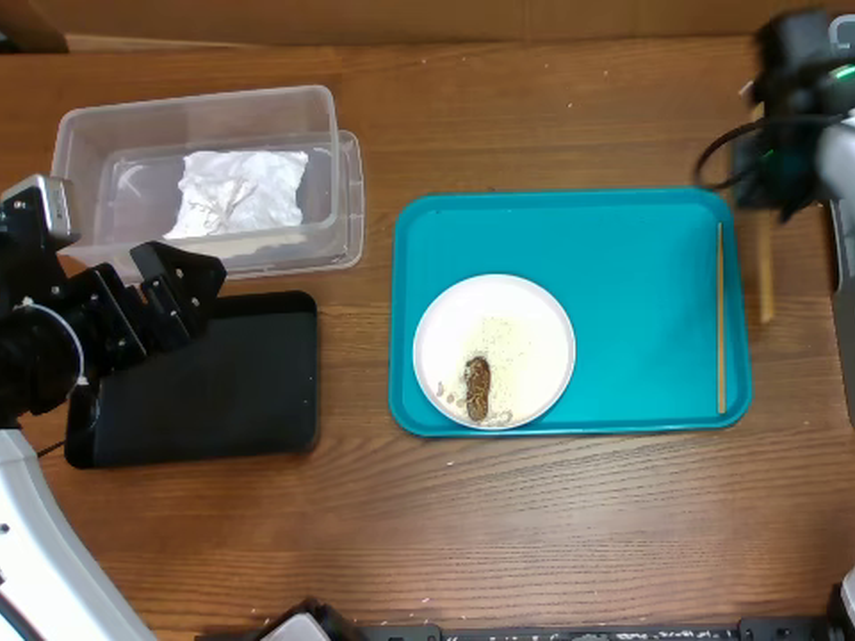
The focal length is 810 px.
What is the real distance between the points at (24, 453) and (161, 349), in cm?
13.6
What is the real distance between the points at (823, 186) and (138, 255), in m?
0.58
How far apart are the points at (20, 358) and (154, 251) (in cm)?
9.8
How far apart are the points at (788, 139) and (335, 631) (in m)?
0.55
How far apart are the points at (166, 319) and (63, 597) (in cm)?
20.1
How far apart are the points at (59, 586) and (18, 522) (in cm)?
3.4
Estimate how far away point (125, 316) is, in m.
0.50
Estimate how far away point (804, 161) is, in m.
0.66
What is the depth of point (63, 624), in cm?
36.2
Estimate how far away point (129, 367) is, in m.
0.52
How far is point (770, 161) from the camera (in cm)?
71.3
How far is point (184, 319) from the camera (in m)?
0.52
